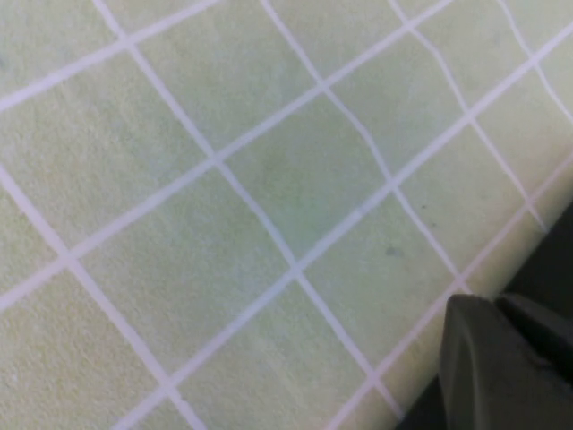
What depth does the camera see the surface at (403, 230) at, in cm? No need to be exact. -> 17
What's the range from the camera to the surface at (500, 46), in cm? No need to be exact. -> 21
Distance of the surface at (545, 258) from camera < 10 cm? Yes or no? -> no
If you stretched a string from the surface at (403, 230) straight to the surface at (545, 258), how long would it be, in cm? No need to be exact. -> 6
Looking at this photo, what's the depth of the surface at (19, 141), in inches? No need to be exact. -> 5
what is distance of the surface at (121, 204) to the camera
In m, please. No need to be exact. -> 0.13
